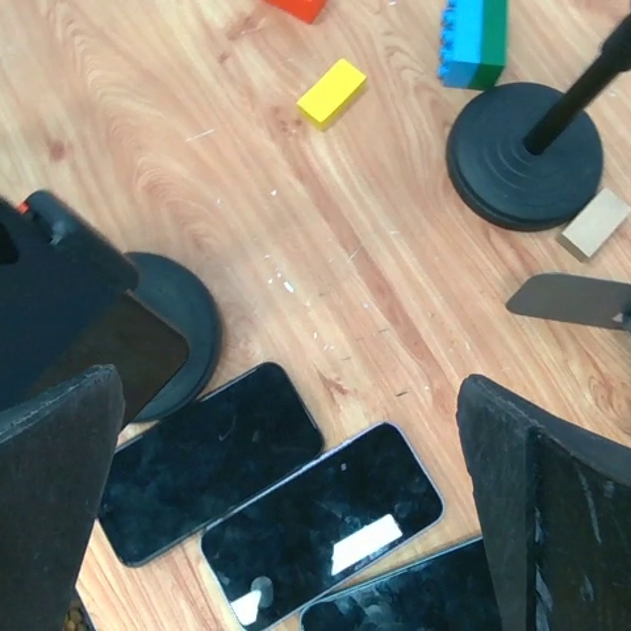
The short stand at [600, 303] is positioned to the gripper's right.
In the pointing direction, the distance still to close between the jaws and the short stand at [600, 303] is fifteen centimetres.
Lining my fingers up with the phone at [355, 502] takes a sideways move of three centimetres right.
